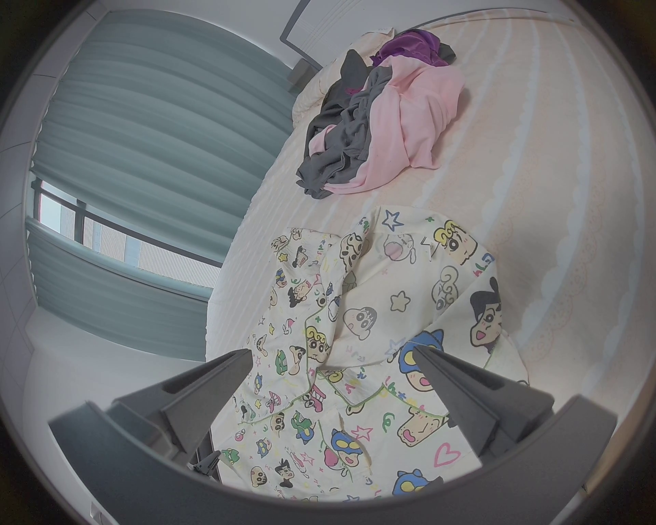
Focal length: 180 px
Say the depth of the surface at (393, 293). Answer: Around 7.1in.
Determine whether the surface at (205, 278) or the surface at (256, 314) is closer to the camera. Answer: Should be the surface at (256, 314).
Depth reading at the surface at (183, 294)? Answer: 56.1in from the camera.
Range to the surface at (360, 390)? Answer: Looks like 6.1in.
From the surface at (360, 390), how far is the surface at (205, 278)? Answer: They're about 74.3in apart.
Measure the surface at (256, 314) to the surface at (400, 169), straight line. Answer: It's about 17.5in.
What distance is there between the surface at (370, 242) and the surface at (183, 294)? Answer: Roughly 76.0in.
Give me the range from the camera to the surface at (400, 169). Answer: I'd say 8.3in.
